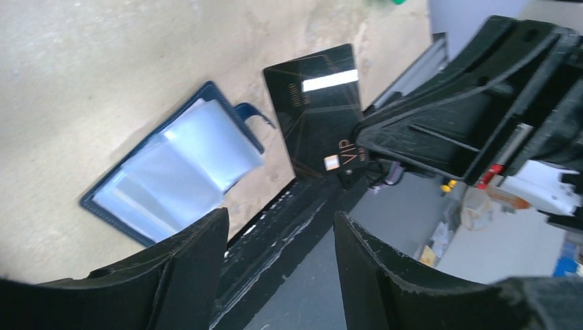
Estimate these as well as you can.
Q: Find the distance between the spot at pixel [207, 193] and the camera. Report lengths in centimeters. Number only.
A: 30.6
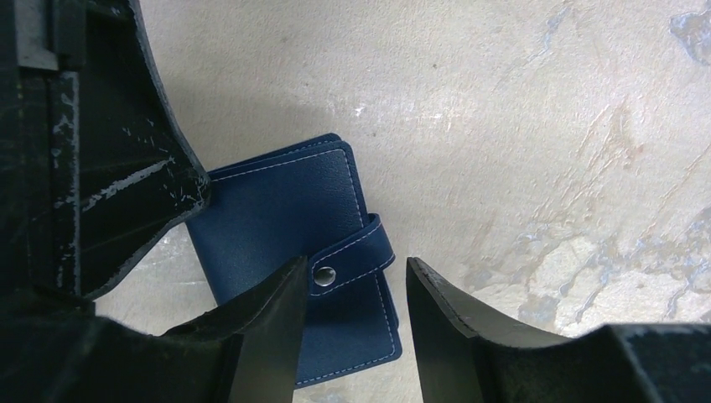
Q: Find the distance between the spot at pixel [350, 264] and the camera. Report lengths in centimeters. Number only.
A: 15.5
